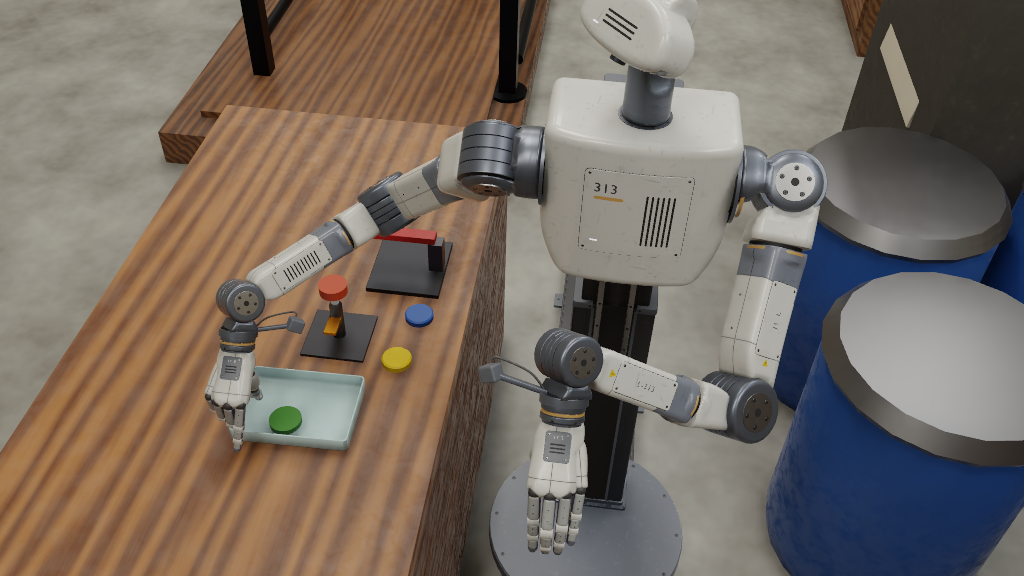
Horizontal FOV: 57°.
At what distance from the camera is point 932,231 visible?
231.3cm

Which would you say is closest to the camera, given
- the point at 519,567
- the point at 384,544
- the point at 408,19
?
the point at 384,544

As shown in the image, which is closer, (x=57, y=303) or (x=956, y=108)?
(x=956, y=108)

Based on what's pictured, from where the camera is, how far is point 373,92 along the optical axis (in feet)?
12.313

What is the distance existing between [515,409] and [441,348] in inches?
36.42

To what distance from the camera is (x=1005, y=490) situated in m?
1.930

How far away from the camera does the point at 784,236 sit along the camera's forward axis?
1.371m

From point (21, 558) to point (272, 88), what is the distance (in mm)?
2540

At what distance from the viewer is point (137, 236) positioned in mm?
3330

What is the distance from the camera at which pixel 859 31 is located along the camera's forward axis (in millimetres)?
4411

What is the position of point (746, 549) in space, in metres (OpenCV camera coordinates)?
(0.616, 0.687, 2.469)

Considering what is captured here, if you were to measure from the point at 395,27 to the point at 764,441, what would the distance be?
8.126ft

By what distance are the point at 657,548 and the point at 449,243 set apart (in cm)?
85.1

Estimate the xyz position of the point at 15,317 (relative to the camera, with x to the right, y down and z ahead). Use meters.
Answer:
(-1.597, 0.095, 3.021)

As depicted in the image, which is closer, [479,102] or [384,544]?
[384,544]

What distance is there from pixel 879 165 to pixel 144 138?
9.120 ft

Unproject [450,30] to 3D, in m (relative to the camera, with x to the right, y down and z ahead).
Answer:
(-0.271, -1.137, 4.146)

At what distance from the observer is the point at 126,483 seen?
1.657 metres

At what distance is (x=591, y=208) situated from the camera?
1.413 m

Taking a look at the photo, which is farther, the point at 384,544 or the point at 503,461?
the point at 503,461

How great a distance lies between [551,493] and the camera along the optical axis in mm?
1212

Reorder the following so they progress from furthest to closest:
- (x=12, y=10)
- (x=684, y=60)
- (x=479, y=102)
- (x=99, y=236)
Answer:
(x=12, y=10) → (x=479, y=102) → (x=99, y=236) → (x=684, y=60)

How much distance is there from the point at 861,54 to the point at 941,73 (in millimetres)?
1873
